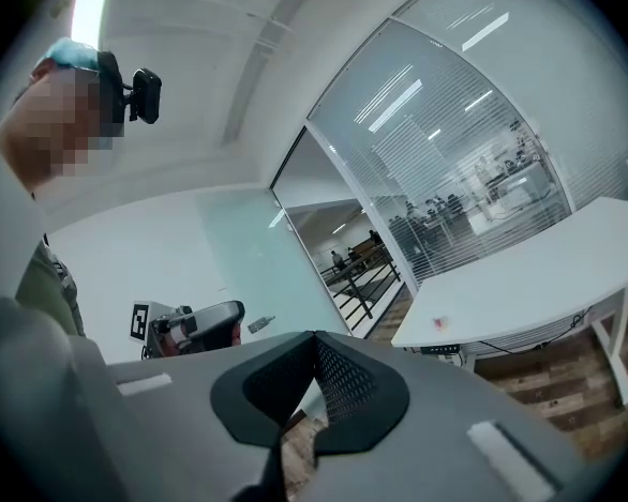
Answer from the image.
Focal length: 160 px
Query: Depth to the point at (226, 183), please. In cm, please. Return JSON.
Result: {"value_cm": 171.0}
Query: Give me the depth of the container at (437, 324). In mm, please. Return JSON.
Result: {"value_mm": 441}
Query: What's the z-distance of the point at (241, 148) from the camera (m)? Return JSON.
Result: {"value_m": 2.015}
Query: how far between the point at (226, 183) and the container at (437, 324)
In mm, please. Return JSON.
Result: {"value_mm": 2204}
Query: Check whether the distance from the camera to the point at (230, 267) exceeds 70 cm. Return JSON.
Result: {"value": true}
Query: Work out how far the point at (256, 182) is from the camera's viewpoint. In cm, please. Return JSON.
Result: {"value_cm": 184.5}
